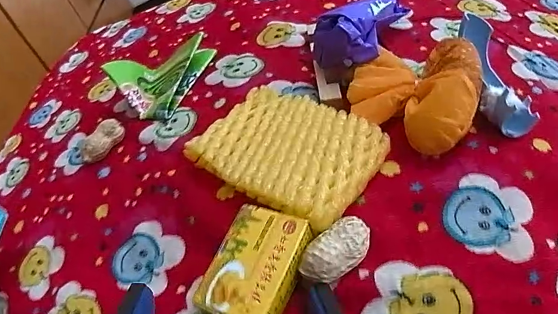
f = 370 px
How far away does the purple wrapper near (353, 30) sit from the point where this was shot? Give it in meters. I'd estimate 0.155 meters.
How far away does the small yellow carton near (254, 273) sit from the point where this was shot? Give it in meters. I'd estimate 0.118 meters.
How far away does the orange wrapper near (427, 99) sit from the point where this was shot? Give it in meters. I'd estimate 0.129 meters.
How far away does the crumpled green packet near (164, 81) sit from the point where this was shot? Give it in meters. I'd estimate 0.239 meters.
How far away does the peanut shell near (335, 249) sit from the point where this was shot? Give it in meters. I'd estimate 0.119 meters.
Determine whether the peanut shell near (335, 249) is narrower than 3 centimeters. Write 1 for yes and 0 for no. 1
